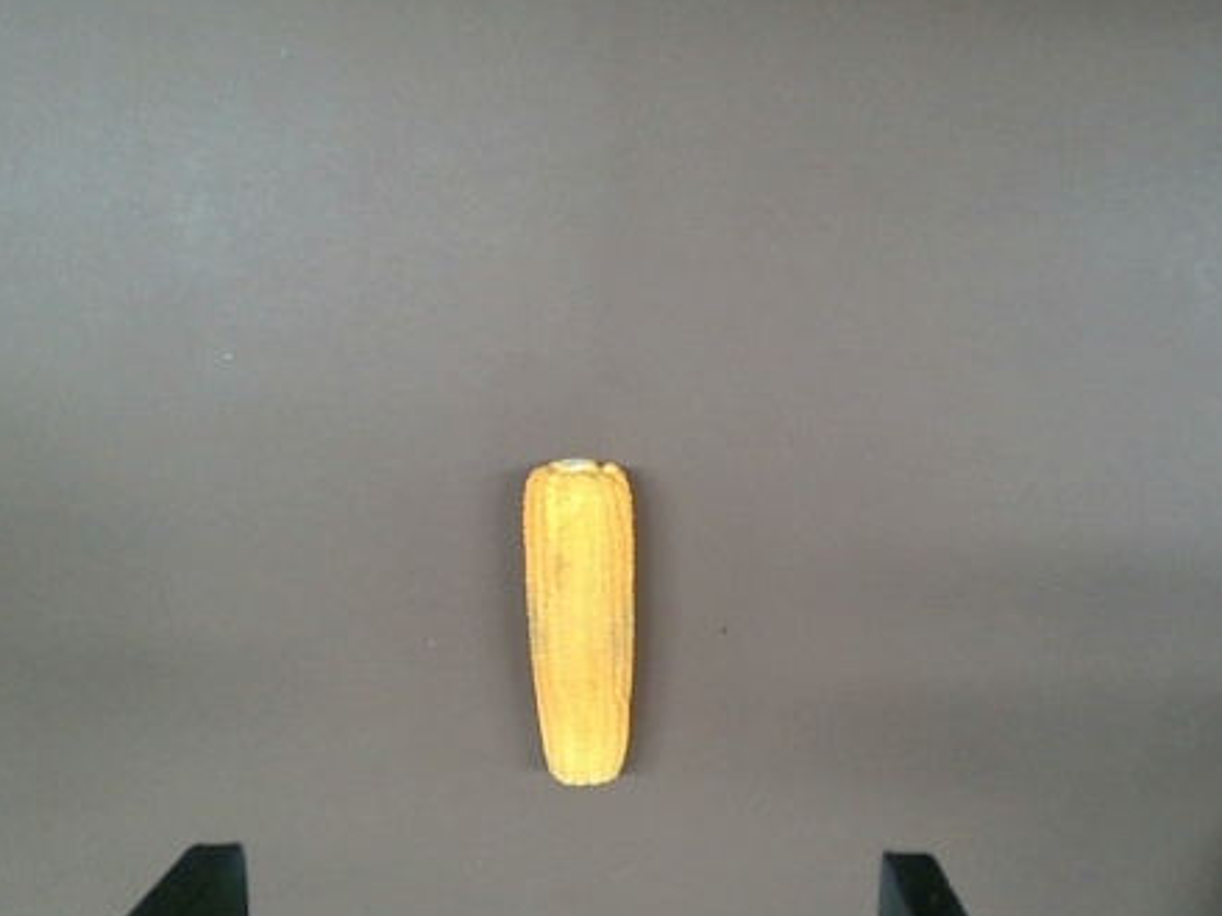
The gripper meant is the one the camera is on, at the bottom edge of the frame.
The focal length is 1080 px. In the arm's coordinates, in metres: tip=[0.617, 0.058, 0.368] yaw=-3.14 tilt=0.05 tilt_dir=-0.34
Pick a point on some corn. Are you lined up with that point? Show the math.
Corn: at (577, 496)
Spot straight below the gripper: (649, 531)
Offset right in the picture ≈ -0.031 m
Offset up in the picture ≈ 0.023 m
Picture right, in the arm's axes = (cos(yaw), sin(yaw)) = (cos(-3.14), sin(-3.14)) = (-1.000, -0.002)
Picture up, in the arm's axes = (-sin(yaw), cos(yaw)) = (0.002, -1.000)
Move = offset right * picture right + offset up * picture up = -0.031 * (-1.000, -0.002) + 0.023 * (0.002, -1.000) = (0.031, -0.023) m
Goal = tip + move = (0.617, 0.058) + (0.031, -0.023) = (0.648, 0.035) m
Distance to move = sqrt(0.031^2 + (-0.023)^2) = 0.039 m
Lined up (within 0.02 m)? 0.039 >= 0.02, so no
